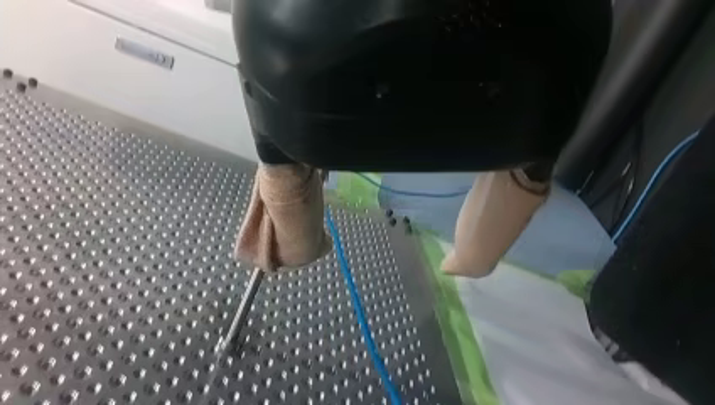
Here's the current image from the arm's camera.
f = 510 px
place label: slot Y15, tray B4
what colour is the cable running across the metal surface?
it's blue.

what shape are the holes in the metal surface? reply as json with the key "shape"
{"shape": "round"}

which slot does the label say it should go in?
slot Y15

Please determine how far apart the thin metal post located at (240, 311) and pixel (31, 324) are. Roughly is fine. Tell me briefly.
I get 0.13 meters.

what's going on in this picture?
a black gripper with two tan-covered fingers hangs over a metal surface full of holes, with a thin metal rod below the left finger and a blue cable running past.

